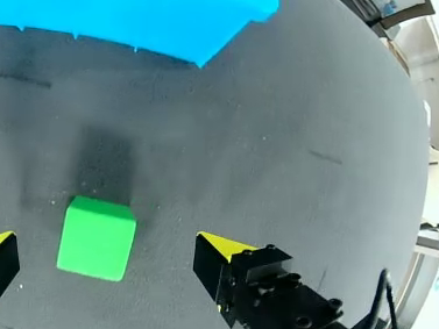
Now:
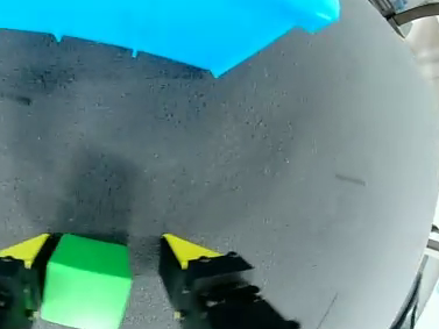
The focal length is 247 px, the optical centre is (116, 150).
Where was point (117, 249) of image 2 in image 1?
[122, 211]
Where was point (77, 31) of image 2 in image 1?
[90, 32]
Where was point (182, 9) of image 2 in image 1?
[172, 10]
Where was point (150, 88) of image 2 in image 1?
[149, 77]
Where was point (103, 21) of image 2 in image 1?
[112, 21]
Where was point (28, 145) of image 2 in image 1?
[46, 123]
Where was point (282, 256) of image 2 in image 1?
[272, 226]
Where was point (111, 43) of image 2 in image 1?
[116, 41]
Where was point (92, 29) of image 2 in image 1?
[102, 28]
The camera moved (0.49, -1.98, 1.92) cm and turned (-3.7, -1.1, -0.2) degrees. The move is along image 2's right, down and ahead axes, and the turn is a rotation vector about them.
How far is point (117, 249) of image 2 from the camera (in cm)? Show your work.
In image 1: (122, 211)
Lens distortion: too large to triangulate
Depth ≈ 9.8 cm
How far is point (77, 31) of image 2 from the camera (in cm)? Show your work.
In image 1: (90, 32)
Lens distortion: too large to triangulate
Depth ≈ 9.3 cm
